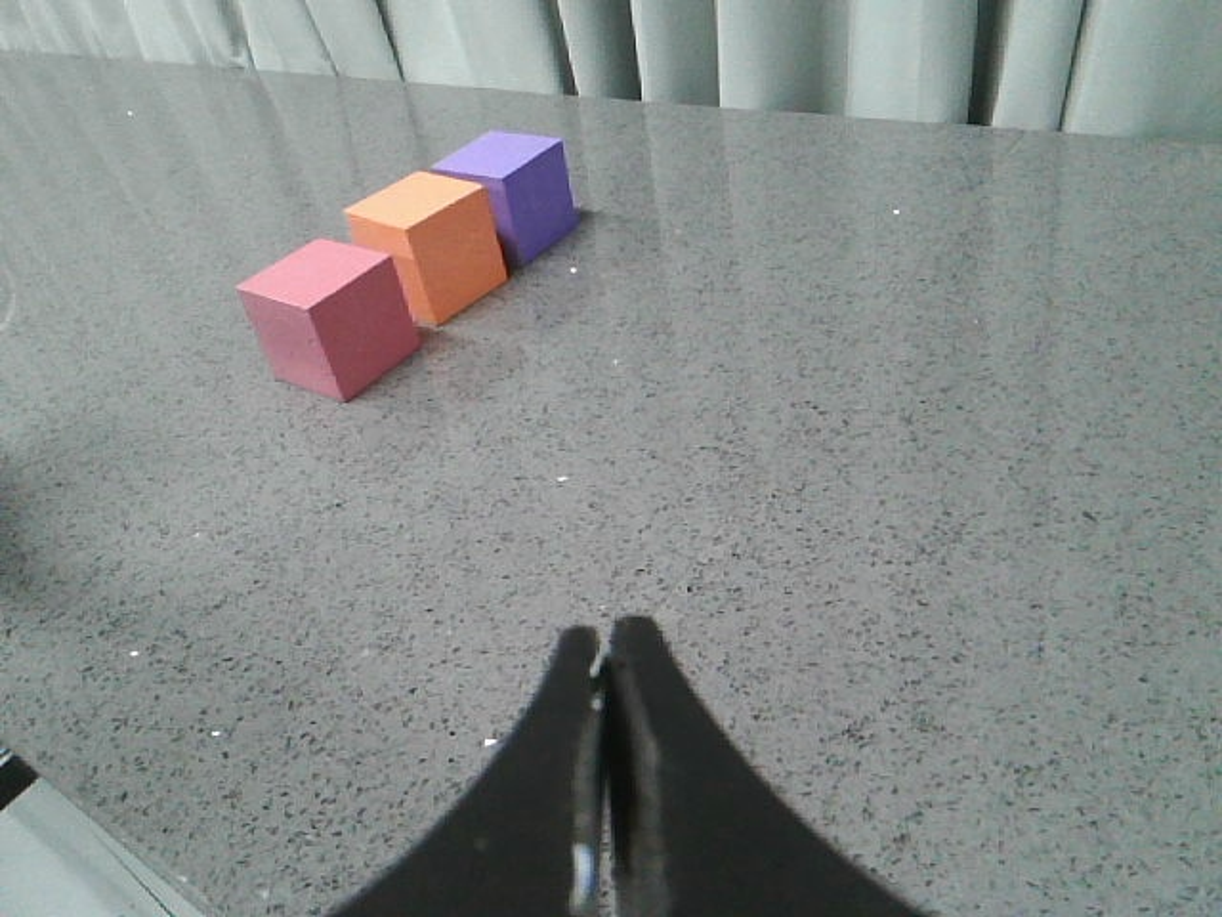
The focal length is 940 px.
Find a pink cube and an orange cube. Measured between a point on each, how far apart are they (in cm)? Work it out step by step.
Pink cube: pixel (329, 314), depth: about 47.6 cm
Orange cube: pixel (430, 220), depth: about 52.5 cm
Gap across the image: about 7.2 cm
Depth gap = 52.5 - 47.6 = 4.9 cm
Straight-line distance = sqrt(gap across the image^2 + depth gap^2) = sqrt(7.2^2 + 4.9^2) = 8.7 cm
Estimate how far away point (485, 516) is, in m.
0.41
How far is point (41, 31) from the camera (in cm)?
129.1
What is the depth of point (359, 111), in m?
0.89
